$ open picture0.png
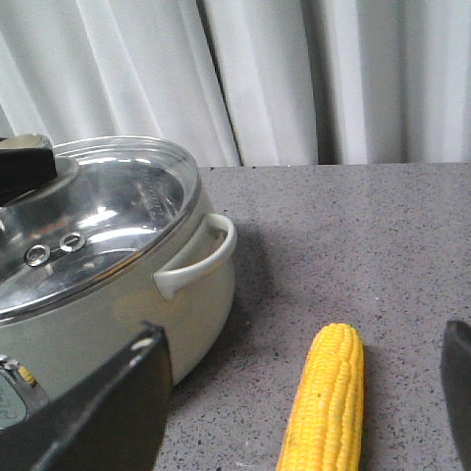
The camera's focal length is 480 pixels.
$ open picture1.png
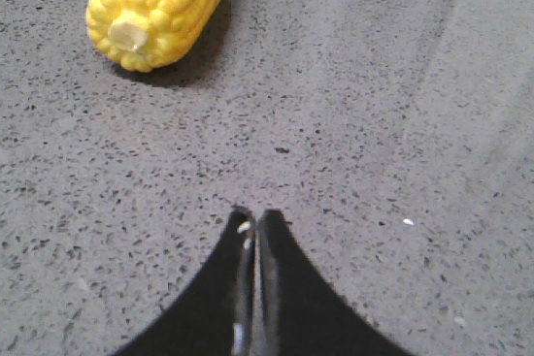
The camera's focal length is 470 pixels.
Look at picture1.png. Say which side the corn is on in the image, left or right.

left

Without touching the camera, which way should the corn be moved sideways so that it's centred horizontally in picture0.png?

left

